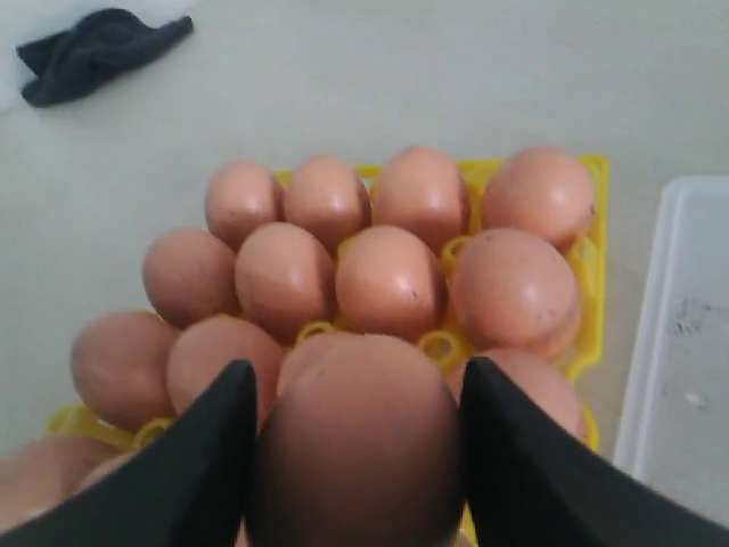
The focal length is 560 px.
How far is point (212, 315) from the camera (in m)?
0.247
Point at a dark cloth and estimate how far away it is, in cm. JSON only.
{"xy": [97, 46], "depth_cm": 63.8}
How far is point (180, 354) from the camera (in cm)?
19.9
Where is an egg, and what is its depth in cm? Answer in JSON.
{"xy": [359, 456], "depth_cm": 9.7}
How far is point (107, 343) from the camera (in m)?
0.216
